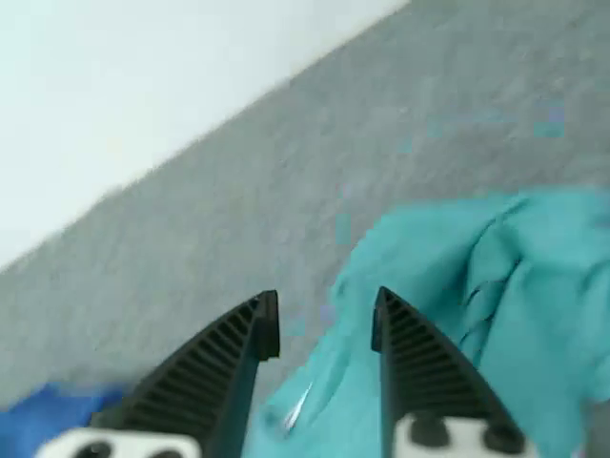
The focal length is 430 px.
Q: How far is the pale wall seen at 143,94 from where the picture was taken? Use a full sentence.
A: From the lens, the pale wall seen at 143,94 is about 386mm away.
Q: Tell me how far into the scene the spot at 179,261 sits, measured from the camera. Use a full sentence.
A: Measured from the camera, the spot at 179,261 is 353mm away.
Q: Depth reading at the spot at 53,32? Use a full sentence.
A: Along the camera's viewing axis, the spot at 53,32 is 348mm out.
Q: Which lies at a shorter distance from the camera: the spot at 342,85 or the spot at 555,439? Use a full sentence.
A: Checking the spot at 342,85 against the spot at 555,439, the one with less depth is the spot at 555,439.
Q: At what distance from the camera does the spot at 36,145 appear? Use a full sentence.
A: The depth of the spot at 36,145 is 394mm.
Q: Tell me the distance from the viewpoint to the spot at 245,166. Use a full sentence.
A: Looking through the camera, the spot at 245,166 is about 365mm away.
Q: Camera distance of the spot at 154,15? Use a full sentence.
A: The distance between the lens and the spot at 154,15 is 363mm.
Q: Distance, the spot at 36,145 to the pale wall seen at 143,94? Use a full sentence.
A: The direct distance between the spot at 36,145 and the pale wall seen at 143,94 works out to 109mm.
